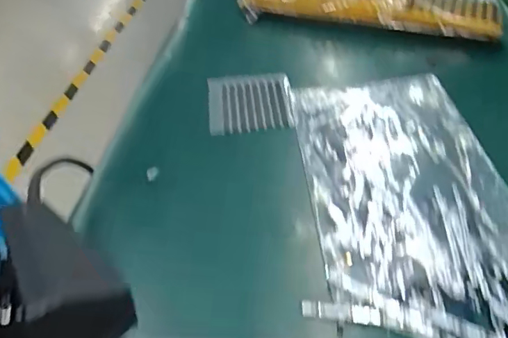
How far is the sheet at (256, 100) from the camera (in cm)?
38.3
